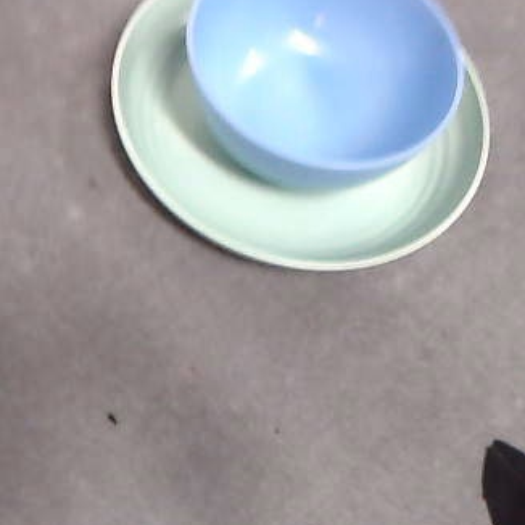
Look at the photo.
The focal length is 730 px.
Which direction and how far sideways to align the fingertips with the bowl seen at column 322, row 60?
Just about 5.9 cm right.

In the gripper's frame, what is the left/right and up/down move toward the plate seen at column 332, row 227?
You'd move 5.8 cm right and 3.0 cm down.

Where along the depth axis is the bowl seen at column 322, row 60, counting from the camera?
Roughly 41.5 cm.

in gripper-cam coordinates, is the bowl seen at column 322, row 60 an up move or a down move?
Should be up.

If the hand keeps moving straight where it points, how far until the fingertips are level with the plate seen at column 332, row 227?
25.7 cm ahead.

